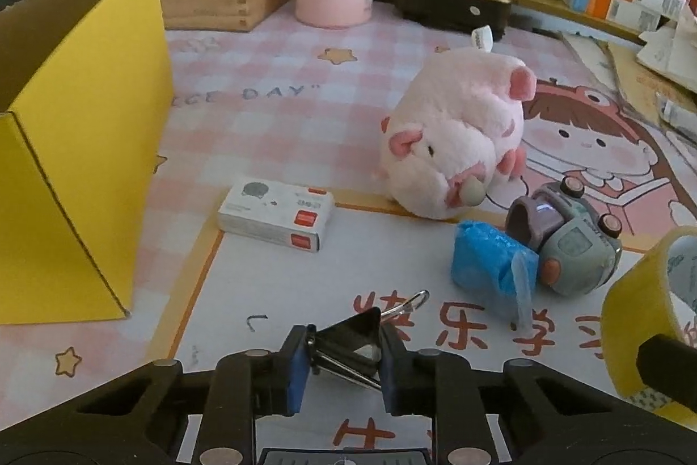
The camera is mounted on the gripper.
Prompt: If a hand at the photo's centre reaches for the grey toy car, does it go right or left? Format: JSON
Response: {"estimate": "right"}

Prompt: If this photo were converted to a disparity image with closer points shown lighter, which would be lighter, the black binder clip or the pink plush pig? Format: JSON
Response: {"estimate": "the black binder clip"}

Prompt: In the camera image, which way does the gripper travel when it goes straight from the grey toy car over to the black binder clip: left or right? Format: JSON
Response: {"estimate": "left"}

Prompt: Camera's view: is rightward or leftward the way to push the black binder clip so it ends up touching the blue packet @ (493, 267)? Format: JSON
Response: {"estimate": "rightward"}

